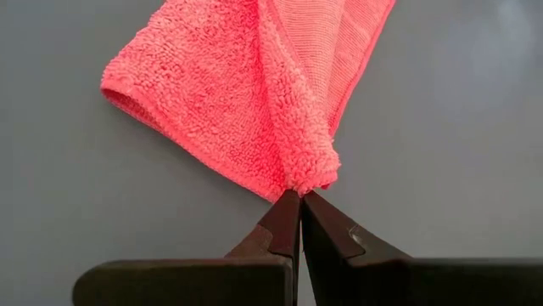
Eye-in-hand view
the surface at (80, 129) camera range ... 135 mm.
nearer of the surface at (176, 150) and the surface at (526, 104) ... The surface at (176, 150).
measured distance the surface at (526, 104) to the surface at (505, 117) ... 55 mm.
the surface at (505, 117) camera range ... 313 mm.
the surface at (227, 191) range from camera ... 164 mm.
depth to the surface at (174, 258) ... 144 mm.
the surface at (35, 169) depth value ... 125 mm.
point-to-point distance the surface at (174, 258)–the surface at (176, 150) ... 58 mm.
